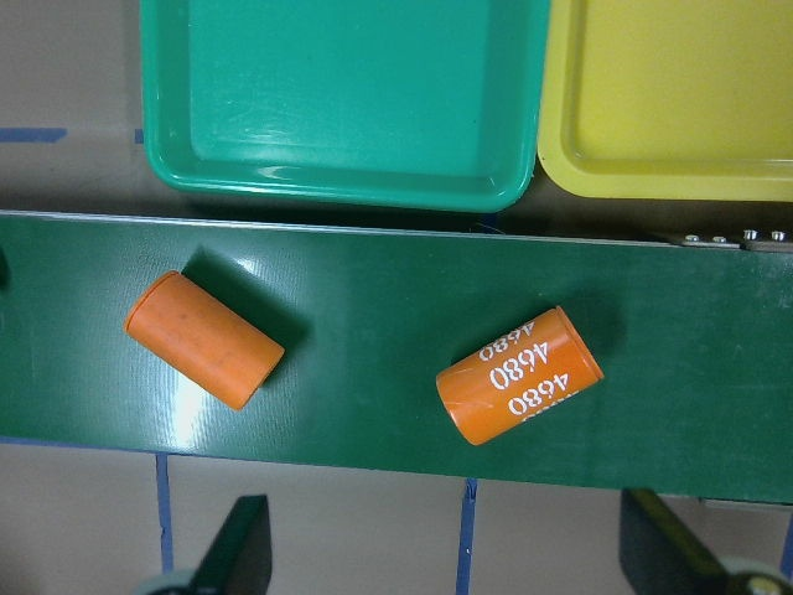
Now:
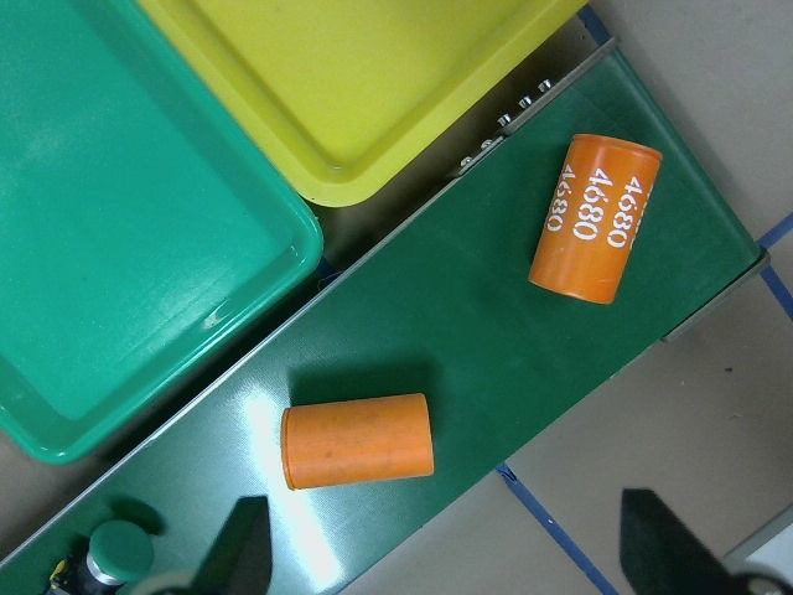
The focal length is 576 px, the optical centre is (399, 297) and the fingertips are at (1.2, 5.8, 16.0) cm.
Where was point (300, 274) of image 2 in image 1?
[475, 205]
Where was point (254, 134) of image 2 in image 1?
[548, 70]
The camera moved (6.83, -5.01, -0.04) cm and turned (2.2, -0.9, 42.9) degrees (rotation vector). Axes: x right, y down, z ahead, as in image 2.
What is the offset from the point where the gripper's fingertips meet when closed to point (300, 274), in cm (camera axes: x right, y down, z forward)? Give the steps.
In image 1: (475, 205)
Lens distortion: small
With the camera's turn undone = (475, 205) rotated by (-2.2, 0.9, -42.9) degrees = (408, 195)
Parallax in x = 408 - 300 = 108 px
Pixels from centre = 408 - 399 = 9 px
Depth = (focal length · move right - pixels from centre · move ahead) / parallax = (576 · 6.83 - 9 · (-0.04)) / 108 = (3934.08 - (-0.36)) / 108 = 3934.44 / 108 = 36.4 cm
Right of the camera = (x - centre x) · depth / focal length = (300 - 399) · 36.4 / 576 = -6.3 cm
Down from the camera = (y - centre y) · depth / focal length = (274 - 297) · 36.4 / 576 = -1.5 cm
From the fingertips = (right, down, depth) - fingertips = (-6.3, -1.5, 36.4) - (1.2, 5.8, 16.0) = (-7.5, -7.3, 20.4) cm
Between the fingers? no
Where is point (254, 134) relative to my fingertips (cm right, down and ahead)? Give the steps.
In image 1: (548, 70)
Lens distortion: small
With the camera's turn undone = (548, 70) rotated by (-2.2, 0.9, -42.9) degrees = (370, 50)
Parallax in x = 370 - 254 = 116 px
Pixels from centre = 370 - 399 = -29 px
Depth = (focal length · move right - pixels from centre · move ahead) / parallax = (576 · 6.83 - (-29) · (-0.04)) / 116 = (3934.08 - 1.16) / 116 = 3932.92 / 116 = 33.9 cm
Right of the camera = (x - centre x) · depth / focal length = (254 - 399) · 33.9 / 576 = -8.5 cm
Down from the camera = (y - centre y) · depth / focal length = (134 - 297) · 33.9 / 576 = -9.6 cm
From the fingertips = (right, down, depth) - fingertips = (-8.5, -9.6, 33.9) - (1.2, 5.8, 16.0) = (-9.7, -15.4, 17.9) cm
Between the fingers? no
